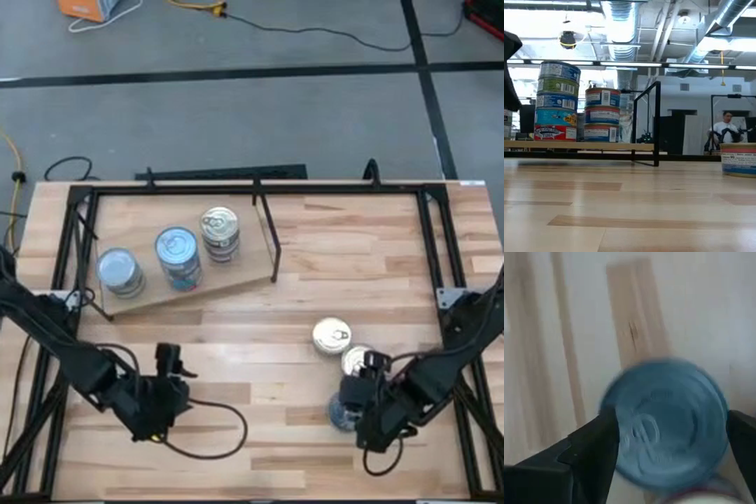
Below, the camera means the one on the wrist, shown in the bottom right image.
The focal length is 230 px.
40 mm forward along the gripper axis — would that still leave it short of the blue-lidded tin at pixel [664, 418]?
no
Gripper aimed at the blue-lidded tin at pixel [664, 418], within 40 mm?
yes
